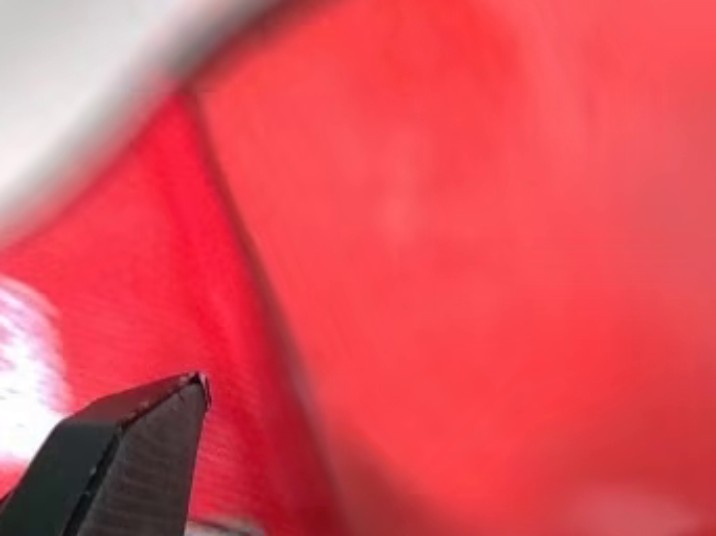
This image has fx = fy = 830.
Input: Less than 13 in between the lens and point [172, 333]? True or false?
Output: true
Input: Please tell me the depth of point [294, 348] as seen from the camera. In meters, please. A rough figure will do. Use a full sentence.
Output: The camera sees point [294, 348] at a depth of 0.15 m.
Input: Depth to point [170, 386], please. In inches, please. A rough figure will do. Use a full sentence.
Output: Point [170, 386] has a depth from the camera of 4 in.
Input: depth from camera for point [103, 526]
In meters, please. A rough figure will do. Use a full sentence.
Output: Point [103, 526] appears at a camera distance of 0.07 m.
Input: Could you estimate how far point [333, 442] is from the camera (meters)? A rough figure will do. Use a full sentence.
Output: The distance from the camera to point [333, 442] is 0.14 m.
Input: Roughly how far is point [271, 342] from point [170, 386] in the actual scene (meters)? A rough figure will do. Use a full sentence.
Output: The segment joining point [271, 342] and point [170, 386] has a length of 0.05 m.
